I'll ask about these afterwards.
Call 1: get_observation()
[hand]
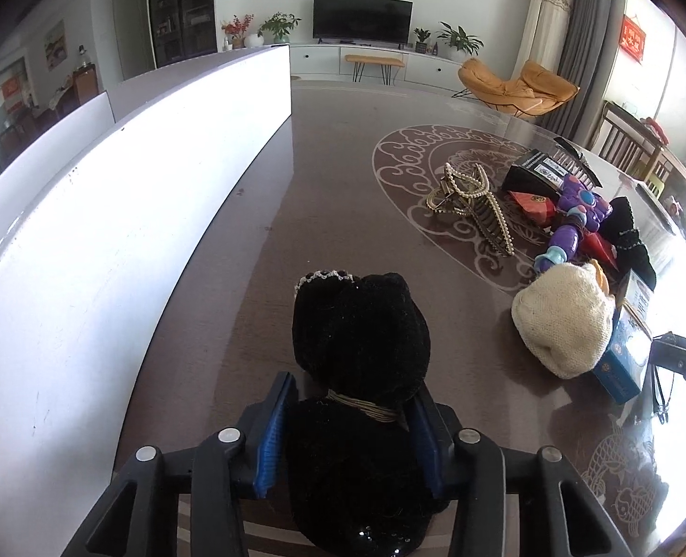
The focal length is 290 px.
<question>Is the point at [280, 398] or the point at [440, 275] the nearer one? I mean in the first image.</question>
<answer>the point at [280, 398]</answer>
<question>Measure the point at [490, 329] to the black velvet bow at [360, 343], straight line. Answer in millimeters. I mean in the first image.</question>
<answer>~94 millimeters</answer>
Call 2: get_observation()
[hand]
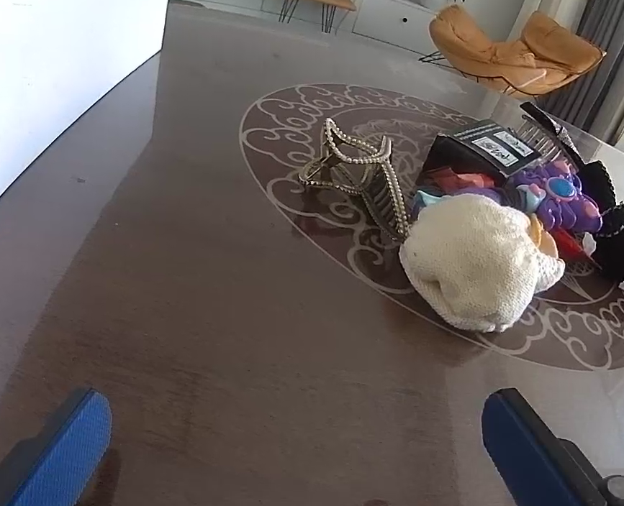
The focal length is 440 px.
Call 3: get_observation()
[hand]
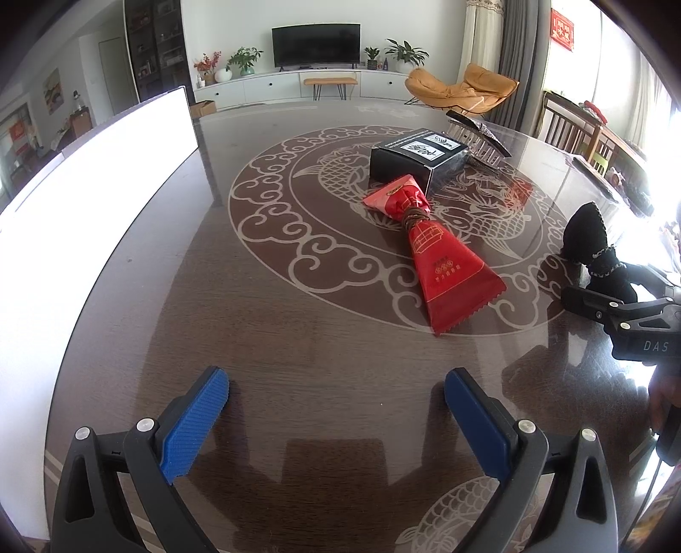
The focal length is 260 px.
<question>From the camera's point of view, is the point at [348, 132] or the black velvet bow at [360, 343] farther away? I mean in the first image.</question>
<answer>the point at [348, 132]</answer>
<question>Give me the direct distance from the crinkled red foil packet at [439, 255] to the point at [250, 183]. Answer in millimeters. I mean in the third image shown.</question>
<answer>~177 millimeters</answer>
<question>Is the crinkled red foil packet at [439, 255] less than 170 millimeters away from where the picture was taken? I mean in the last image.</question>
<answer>yep</answer>
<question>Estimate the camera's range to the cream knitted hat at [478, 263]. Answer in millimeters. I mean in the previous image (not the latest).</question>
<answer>~175 millimeters</answer>
